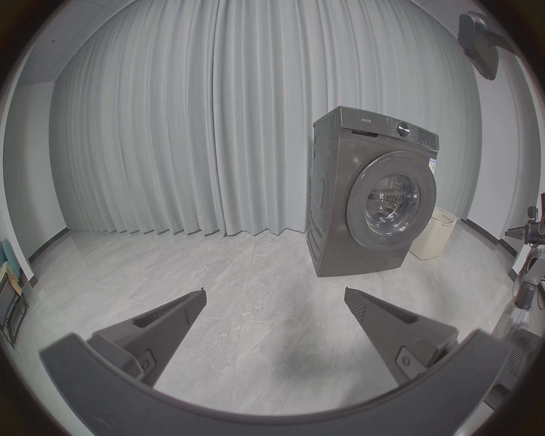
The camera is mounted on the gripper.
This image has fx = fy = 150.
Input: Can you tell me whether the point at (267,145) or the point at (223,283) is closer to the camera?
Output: The point at (223,283), by the look of it.
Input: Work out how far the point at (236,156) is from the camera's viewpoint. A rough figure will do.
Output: It's 983 mm away.
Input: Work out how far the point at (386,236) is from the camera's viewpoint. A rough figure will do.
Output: The point at (386,236) sits about 643 mm away.
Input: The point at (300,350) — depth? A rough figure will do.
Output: Its depth is about 441 mm.
